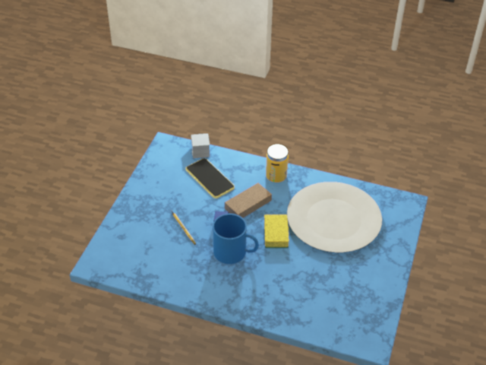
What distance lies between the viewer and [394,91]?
3.680 meters

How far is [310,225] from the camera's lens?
2.213 metres

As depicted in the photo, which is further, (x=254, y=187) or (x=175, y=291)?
(x=254, y=187)

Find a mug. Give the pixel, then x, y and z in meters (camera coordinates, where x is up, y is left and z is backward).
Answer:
[231,246], at (-0.168, 0.031, -2.066)

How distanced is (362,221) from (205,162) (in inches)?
19.95

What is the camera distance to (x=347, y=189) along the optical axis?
2.299m

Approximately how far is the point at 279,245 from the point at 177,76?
177.7 cm

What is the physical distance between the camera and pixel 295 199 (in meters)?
2.265

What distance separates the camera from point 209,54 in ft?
12.283

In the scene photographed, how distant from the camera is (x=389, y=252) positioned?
215.4 cm

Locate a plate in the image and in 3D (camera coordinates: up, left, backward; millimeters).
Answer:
[334,217], at (-98, -259, -2236)

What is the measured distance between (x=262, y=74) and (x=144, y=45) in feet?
1.975

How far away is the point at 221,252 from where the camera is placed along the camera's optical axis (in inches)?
82.28

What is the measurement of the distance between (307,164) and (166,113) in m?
0.693

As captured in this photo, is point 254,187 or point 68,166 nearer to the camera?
point 254,187

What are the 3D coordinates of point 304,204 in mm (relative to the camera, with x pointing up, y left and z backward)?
(-64, -177, -2261)

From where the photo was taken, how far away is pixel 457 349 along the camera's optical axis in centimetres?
270.0

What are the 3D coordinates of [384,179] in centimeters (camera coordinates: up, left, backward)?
(1.4, -58.8, -327.4)

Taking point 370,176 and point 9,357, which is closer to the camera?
point 9,357
